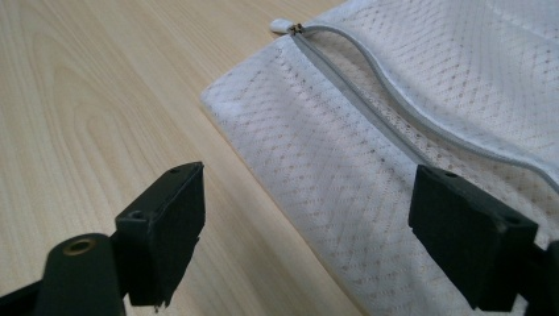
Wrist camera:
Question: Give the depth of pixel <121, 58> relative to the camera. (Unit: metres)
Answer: roughly 0.179 metres

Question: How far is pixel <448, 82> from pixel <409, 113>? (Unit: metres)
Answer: roughly 0.040 metres

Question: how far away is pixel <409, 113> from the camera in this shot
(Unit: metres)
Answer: roughly 0.142 metres

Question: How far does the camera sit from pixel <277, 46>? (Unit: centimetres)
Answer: roughly 17.2 centimetres

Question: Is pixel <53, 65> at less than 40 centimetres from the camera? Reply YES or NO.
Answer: YES

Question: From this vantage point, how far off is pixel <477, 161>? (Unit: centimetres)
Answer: roughly 13.6 centimetres

